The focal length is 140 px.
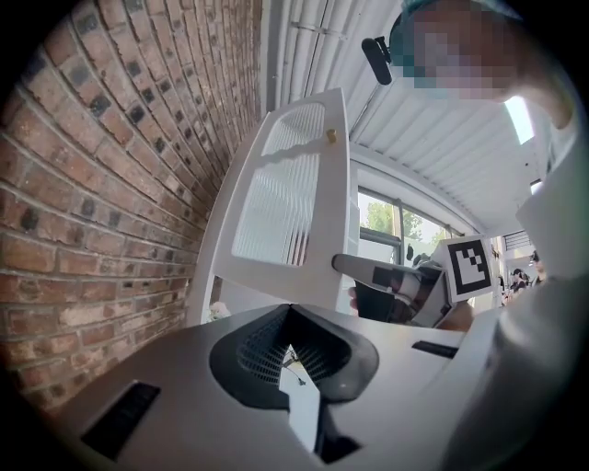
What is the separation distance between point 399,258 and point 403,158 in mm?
1418

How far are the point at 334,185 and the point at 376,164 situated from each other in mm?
1838

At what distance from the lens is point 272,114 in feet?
1.479

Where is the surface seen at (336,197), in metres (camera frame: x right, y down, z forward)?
(0.069, -0.061, 0.216)

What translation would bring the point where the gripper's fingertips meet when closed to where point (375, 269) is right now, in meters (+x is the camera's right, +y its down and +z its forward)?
(0.086, -0.014, 0.034)

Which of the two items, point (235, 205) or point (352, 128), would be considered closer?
point (235, 205)

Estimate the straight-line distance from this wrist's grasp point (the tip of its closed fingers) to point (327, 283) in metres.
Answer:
0.076

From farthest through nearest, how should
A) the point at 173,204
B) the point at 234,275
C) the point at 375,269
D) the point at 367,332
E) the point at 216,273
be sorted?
the point at 173,204
the point at 216,273
the point at 234,275
the point at 375,269
the point at 367,332

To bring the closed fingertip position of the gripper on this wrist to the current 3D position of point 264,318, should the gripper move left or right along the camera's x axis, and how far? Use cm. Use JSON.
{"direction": "left", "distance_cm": 2.7}

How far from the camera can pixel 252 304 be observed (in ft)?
3.506

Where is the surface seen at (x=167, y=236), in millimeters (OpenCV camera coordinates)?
(-455, 8, 398)

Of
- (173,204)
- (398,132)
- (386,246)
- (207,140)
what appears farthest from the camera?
(386,246)

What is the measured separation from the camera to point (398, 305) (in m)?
0.150

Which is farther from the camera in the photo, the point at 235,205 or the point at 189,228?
the point at 189,228

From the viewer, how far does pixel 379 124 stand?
118.4cm

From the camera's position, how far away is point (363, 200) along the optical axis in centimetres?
190.6

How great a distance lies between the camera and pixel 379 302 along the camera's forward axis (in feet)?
0.559

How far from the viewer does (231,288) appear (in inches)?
42.26

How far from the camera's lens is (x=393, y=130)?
46.66 inches

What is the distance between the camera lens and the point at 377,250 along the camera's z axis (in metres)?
1.760

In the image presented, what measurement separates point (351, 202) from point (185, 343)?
3.771 ft

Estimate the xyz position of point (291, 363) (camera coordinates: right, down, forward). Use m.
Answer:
(-0.014, 0.726, 0.614)

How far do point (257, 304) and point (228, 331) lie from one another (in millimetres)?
1172

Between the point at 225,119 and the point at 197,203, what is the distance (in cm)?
45.4

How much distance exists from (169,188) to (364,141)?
2.002 meters

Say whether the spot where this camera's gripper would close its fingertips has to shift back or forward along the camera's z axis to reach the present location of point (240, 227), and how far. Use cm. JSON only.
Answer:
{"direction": "forward", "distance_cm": 19.9}

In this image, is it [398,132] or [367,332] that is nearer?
[367,332]
